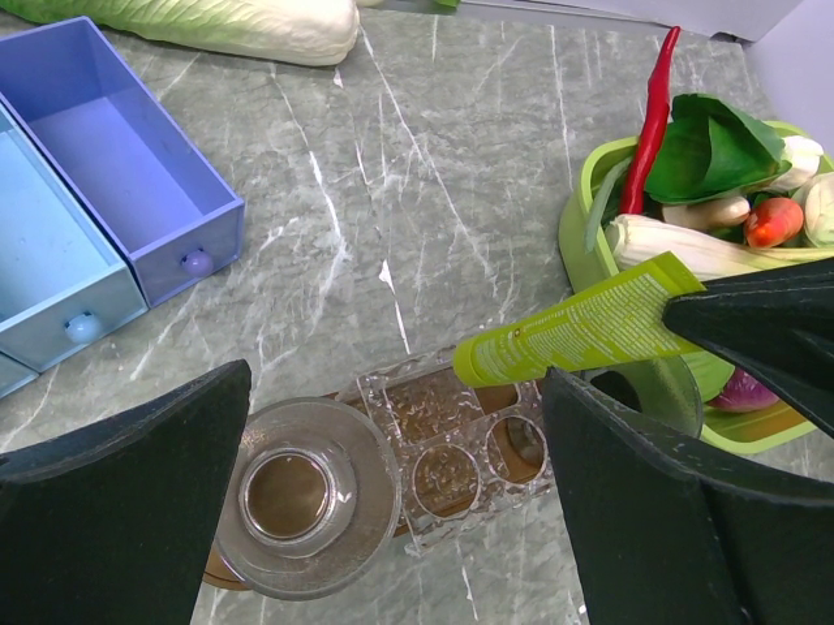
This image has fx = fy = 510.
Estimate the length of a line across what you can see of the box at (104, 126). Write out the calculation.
True span ~ 18.0 cm
Edges: (34, 30), (210, 273)
Span in the image = sqrt((210 - 34)**2 + (273 - 30)**2) = 300 px
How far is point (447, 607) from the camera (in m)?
0.348
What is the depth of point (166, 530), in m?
0.100
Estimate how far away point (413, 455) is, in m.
0.264
